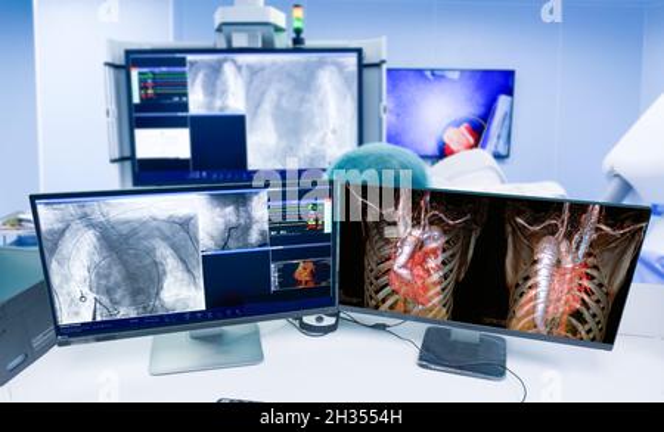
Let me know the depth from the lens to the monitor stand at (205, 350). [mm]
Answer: 1398 millimetres
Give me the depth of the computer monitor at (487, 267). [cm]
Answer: 133.3 centimetres
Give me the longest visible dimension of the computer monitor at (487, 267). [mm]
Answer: 480 millimetres
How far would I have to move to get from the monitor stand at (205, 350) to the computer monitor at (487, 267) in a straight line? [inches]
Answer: 19.6 inches
